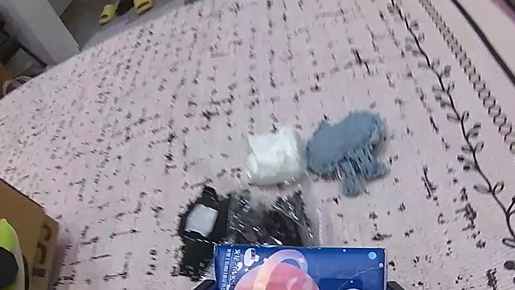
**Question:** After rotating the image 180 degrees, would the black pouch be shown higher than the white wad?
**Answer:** yes

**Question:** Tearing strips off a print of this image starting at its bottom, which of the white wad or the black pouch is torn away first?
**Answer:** the black pouch

